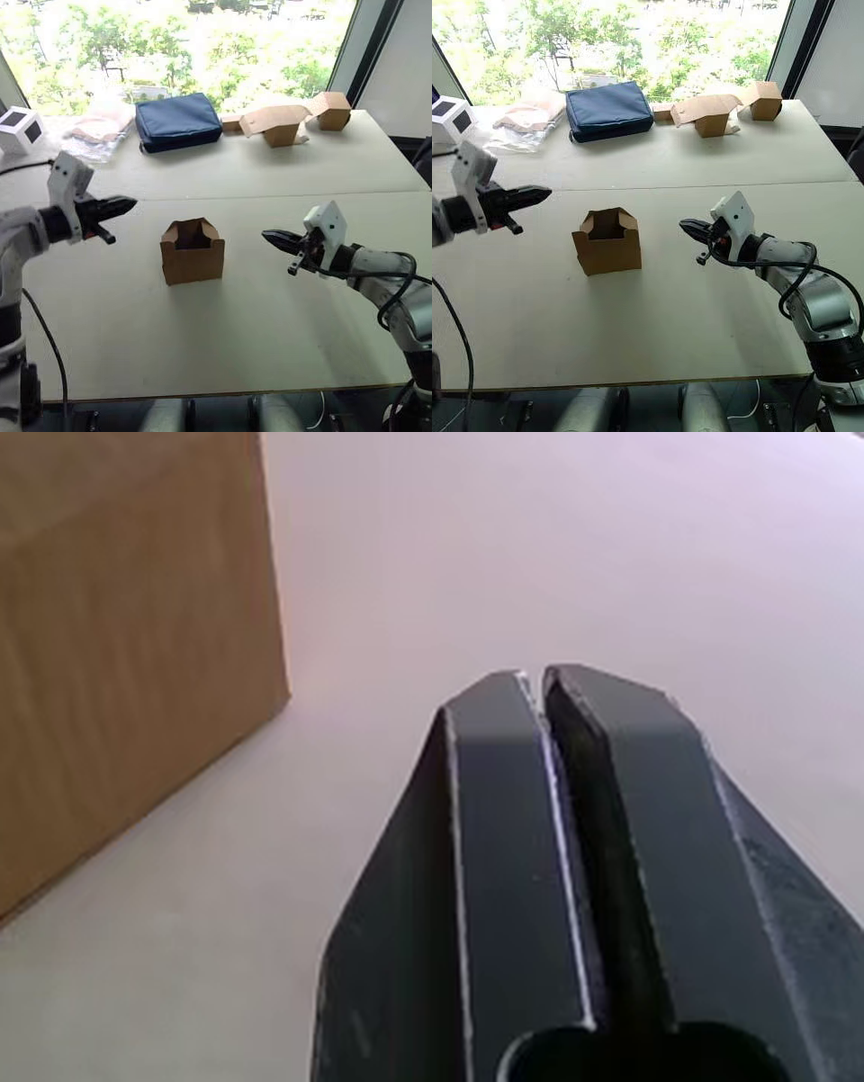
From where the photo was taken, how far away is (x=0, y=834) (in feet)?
0.54

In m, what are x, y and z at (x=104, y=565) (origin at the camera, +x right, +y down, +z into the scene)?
(-0.043, -0.025, 0.152)

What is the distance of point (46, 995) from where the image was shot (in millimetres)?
165

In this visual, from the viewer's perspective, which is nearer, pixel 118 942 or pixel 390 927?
pixel 390 927

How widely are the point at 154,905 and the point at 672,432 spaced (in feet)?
0.49

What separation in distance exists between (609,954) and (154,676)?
119mm

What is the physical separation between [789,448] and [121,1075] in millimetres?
178

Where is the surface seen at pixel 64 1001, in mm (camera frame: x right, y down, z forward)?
(-51, 33, 164)

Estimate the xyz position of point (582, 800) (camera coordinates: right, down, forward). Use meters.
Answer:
(0.009, 0.003, 0.074)

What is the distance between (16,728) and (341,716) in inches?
2.29

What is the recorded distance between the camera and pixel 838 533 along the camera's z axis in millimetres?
224

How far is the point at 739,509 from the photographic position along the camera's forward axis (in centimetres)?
23.1

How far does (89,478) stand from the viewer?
14.4cm

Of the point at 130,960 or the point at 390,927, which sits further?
the point at 130,960

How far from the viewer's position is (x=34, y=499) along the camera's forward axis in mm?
140

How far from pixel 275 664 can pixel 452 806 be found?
123mm

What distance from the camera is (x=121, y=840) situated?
0.602ft

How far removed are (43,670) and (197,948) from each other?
45 millimetres

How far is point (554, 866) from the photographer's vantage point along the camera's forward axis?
68 mm

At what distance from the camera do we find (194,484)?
0.16 meters
